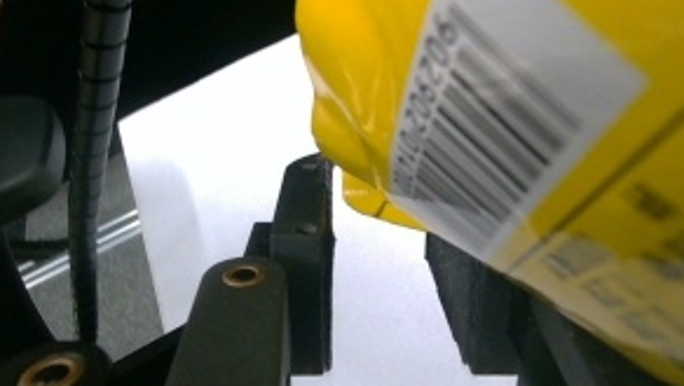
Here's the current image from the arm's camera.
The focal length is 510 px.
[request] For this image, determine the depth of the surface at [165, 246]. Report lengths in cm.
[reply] The depth is 29.3 cm.
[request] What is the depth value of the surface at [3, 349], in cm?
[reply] The camera is 31.6 cm from the surface at [3, 349].
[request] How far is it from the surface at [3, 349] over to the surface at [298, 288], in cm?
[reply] The distance is about 31.9 cm.
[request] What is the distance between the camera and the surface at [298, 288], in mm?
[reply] 83 mm, roughly.
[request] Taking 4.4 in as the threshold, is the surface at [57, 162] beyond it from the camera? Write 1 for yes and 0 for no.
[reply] 1
